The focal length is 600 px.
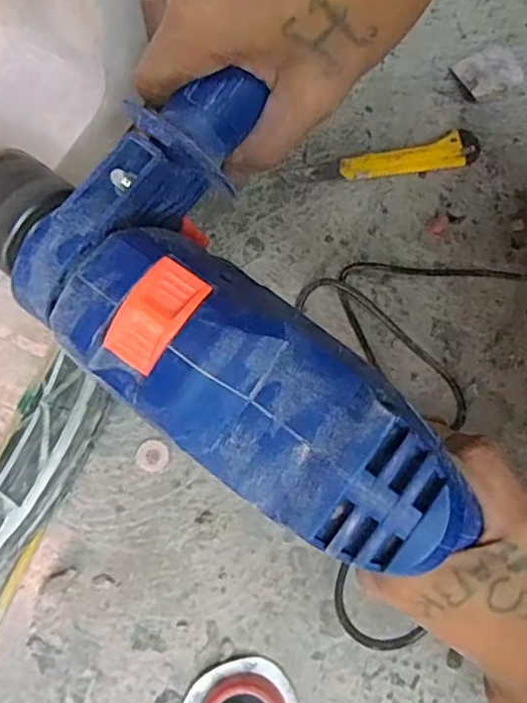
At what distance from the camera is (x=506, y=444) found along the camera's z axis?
53.8 centimetres

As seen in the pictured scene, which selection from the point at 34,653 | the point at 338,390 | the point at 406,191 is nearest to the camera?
the point at 338,390

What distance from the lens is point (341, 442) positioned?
0.615 ft

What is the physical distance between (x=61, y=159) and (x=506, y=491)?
0.777 ft

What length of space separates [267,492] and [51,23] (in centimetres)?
21.0

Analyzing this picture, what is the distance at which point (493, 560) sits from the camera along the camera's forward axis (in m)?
0.239

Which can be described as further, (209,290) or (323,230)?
(323,230)

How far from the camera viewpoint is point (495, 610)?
0.237m

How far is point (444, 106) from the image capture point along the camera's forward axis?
23.55 inches

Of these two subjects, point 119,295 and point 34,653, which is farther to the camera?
point 34,653

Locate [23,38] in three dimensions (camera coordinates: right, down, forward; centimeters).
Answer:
(-10.6, -14.2, 26.7)

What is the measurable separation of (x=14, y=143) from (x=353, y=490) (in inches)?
8.43

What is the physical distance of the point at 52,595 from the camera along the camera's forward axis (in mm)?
535

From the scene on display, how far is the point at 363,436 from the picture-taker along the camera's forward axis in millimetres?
186

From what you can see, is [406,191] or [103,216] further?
[406,191]

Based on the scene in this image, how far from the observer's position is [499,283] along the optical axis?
560mm

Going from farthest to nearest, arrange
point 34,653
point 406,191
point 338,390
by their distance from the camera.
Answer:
point 406,191
point 34,653
point 338,390

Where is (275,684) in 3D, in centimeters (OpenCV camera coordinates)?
(1.4, 26.4, 51.1)

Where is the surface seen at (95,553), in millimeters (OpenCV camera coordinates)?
(-137, 167, 541)

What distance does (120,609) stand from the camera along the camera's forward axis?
1.741 ft

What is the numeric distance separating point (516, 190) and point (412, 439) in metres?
0.484

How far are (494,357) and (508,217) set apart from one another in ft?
0.473
